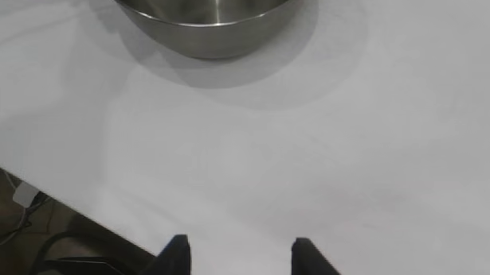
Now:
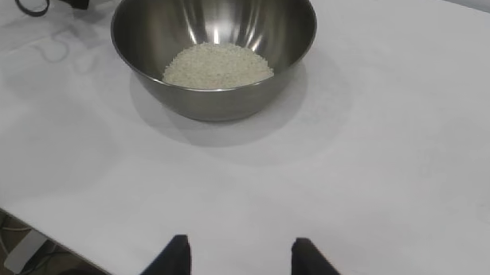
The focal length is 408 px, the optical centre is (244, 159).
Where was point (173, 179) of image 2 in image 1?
[171, 125]
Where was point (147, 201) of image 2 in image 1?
[144, 151]
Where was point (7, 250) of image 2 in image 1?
[14, 184]
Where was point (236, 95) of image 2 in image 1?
[237, 31]
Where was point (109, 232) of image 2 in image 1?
[105, 185]
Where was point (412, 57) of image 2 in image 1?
out of view
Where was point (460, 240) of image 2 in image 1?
[481, 187]
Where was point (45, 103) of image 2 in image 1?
[25, 40]
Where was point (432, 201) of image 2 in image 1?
[452, 145]
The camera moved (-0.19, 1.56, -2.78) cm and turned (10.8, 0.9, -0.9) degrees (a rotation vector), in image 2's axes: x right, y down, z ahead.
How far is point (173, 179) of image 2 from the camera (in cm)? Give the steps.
Match in image 1: (171, 125)
Lens distortion: small
Corrected for the turn = (171, 125) rotated by (-10.8, -0.9, 0.9) degrees = (164, 201)
Parallax in y = 201 - 179 = 22 px
Pixels from centre = 201 - 159 = 42 px
Depth = (focal length × move down - pixels from centre × move ahead) / parallax = (408 × 1.56 - 42 × (-2.78)) / 22 = (636.48 - (-116.76)) / 22 = 753.24 / 22 = 34.2 cm
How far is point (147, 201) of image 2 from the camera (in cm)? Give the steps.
Match in image 1: (144, 151)
Lens distortion: small
Corrected for the turn = (144, 151) rotated by (-10.8, -0.9, 0.9) degrees = (135, 227)
Parallax in y = 227 - 201 = 26 px
Pixels from centre = 227 - 159 = 68 px
Depth = (focal length × move down - pixels from centre × move ahead) / parallax = (408 × 1.56 - 68 × (-2.78)) / 26 = (636.48 - (-189.04)) / 26 = 825.52 / 26 = 31.8 cm
